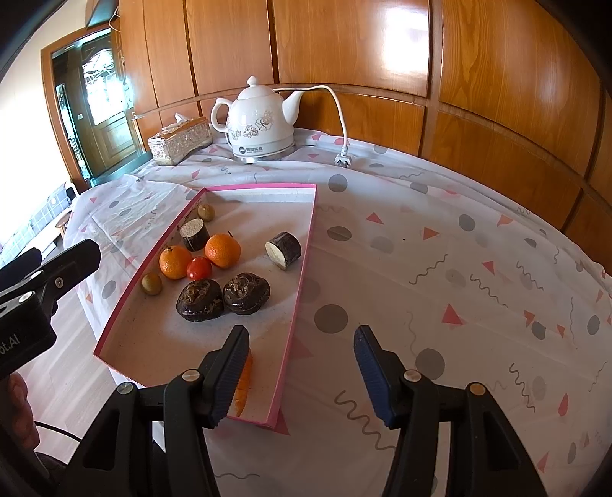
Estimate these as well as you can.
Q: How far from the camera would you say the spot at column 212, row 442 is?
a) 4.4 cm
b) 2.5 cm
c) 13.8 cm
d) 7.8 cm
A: c) 13.8 cm
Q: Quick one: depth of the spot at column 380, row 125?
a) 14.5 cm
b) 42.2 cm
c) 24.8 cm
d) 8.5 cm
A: b) 42.2 cm
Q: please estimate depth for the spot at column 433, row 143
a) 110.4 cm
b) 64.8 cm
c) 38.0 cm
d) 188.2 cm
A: c) 38.0 cm
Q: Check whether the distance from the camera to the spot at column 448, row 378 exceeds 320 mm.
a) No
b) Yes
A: a) No
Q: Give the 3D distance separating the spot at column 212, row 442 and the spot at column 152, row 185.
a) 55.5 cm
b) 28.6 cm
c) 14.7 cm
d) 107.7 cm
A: a) 55.5 cm
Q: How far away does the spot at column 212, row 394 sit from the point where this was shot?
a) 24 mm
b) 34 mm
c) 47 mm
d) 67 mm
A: d) 67 mm
